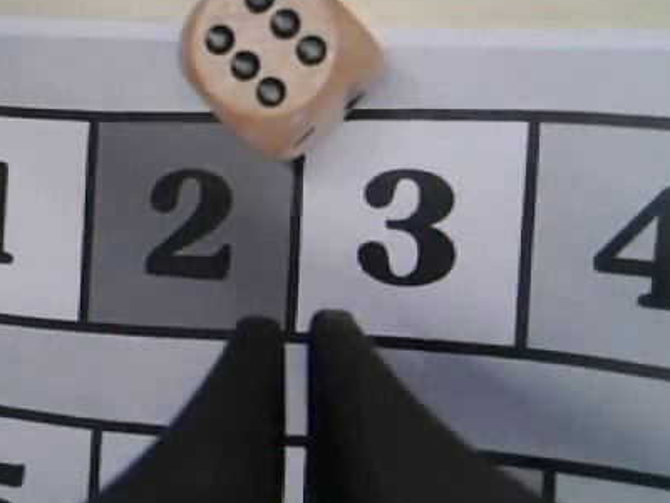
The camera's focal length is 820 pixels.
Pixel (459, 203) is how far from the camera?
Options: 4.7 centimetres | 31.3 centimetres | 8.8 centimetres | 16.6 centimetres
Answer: 16.6 centimetres
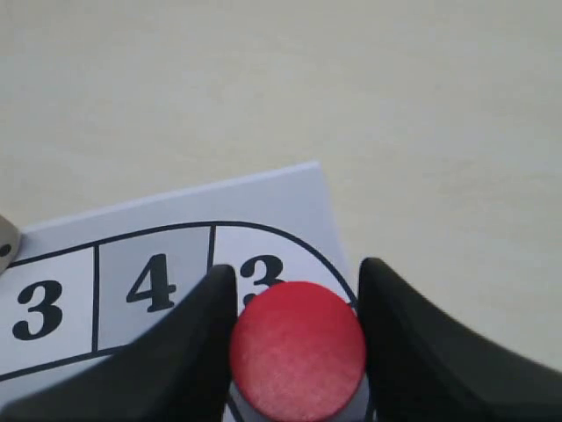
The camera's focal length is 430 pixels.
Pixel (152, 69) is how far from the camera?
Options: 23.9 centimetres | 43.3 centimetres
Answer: 23.9 centimetres
